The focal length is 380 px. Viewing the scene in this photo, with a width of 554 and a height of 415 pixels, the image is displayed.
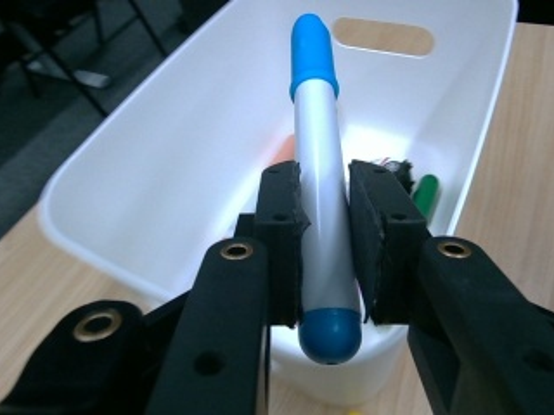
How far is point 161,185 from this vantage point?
10.13 inches

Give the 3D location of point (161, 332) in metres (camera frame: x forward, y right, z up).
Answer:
(0.070, -0.021, -0.023)

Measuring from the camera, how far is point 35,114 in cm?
173.3

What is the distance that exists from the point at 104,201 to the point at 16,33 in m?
1.97

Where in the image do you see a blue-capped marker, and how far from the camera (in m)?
(322, 185), 0.103 m

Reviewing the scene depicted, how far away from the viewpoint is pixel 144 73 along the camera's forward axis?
70.08 inches

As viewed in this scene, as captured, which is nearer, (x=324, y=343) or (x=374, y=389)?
(x=324, y=343)

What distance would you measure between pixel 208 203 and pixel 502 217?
238 millimetres

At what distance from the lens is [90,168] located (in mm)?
208

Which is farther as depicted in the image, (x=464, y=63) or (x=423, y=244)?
(x=464, y=63)

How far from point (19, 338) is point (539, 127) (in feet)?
1.59

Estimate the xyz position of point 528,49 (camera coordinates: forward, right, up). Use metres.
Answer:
(0.398, 0.281, 0.177)

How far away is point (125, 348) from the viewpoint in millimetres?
57

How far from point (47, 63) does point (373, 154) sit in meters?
2.07

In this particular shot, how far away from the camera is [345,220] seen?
9.9cm

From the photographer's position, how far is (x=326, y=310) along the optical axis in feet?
0.28

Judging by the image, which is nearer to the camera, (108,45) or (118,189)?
(118,189)

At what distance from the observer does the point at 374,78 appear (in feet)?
1.04
